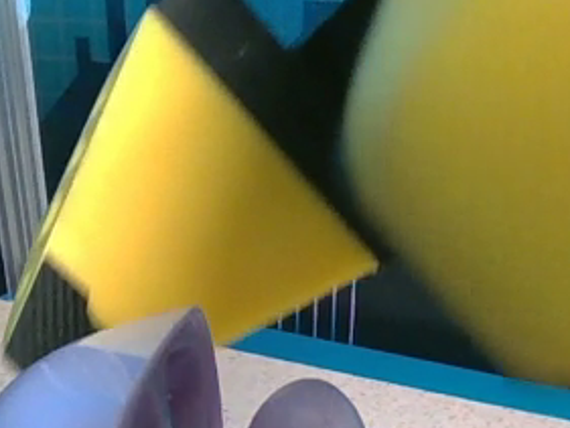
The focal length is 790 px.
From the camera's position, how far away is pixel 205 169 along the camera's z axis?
0.125 m

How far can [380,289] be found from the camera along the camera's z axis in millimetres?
707

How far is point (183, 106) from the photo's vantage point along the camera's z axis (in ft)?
0.410

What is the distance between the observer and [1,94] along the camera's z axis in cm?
79.2

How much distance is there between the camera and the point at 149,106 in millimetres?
123

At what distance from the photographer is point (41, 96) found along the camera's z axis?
2.642ft

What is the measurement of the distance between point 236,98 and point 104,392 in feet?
0.256

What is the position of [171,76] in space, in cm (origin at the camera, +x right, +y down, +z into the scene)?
(-1.7, -2.1, 12.5)

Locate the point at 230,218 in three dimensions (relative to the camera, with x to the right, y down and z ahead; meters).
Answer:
(-0.008, 0.001, 0.125)

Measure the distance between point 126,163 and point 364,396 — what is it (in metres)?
0.539

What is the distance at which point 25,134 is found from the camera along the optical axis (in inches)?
31.72

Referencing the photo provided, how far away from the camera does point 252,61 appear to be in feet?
0.439

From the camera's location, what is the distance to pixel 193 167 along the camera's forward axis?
12.4cm

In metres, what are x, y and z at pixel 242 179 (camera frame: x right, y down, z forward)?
(-0.007, -0.005, 0.127)
